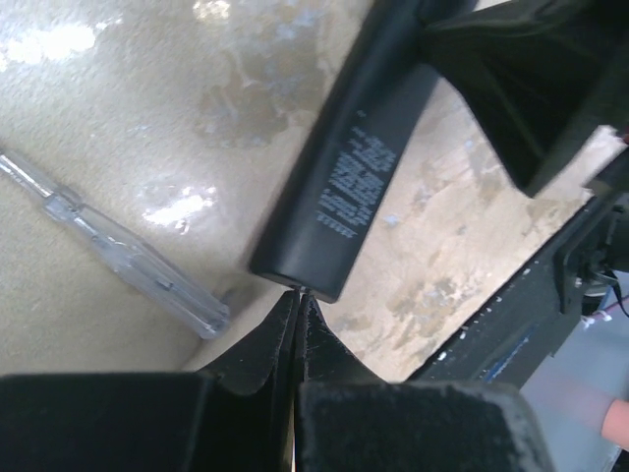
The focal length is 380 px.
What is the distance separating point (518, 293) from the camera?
31.0 cm

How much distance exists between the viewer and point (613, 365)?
53.3cm

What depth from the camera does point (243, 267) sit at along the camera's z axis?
156 mm

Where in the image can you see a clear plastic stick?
[128, 256]

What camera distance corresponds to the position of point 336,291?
0.172 metres

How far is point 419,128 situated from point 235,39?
107mm

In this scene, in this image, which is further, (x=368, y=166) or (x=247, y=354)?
(x=368, y=166)

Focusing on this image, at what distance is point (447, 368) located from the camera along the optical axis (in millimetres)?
266

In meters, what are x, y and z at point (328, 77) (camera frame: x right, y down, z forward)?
(0.003, -0.068, 0.161)

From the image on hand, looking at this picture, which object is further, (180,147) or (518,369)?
(518,369)

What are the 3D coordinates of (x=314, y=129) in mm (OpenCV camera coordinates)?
(-3, -46, 161)

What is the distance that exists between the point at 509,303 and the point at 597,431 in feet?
1.403

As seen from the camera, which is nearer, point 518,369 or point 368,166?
point 368,166

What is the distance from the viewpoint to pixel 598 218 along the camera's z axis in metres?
0.367

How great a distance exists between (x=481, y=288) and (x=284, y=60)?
0.213 m

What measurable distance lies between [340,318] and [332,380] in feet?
0.407

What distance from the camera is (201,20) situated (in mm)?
126

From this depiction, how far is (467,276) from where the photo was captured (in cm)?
26.3
